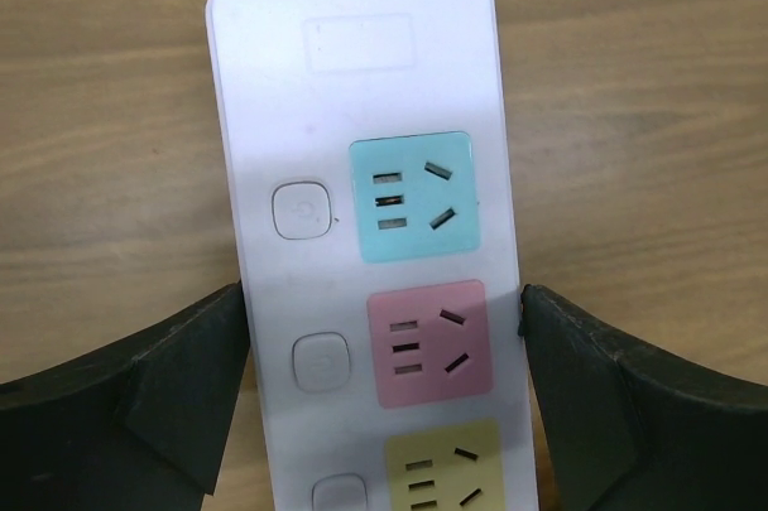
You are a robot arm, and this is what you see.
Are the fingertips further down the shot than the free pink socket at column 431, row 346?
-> no
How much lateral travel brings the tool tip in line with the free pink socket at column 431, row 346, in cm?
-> 1.2 centimeters to the right
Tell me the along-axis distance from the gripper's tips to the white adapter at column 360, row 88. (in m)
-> 0.027 meters
